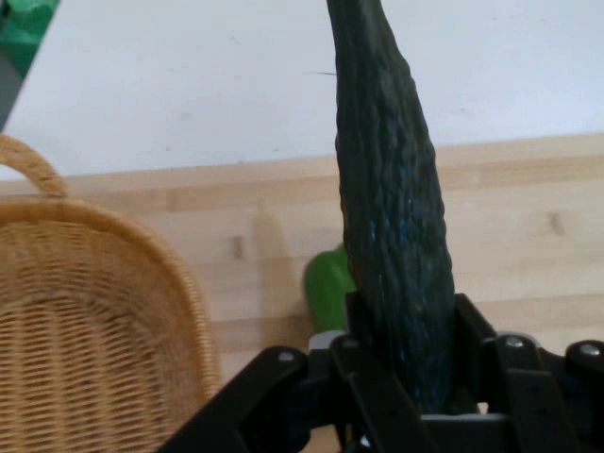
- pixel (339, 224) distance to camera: 17.8 inches
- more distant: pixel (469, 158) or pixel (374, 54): pixel (469, 158)
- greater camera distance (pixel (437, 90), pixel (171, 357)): pixel (437, 90)
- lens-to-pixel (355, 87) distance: 6.0 inches
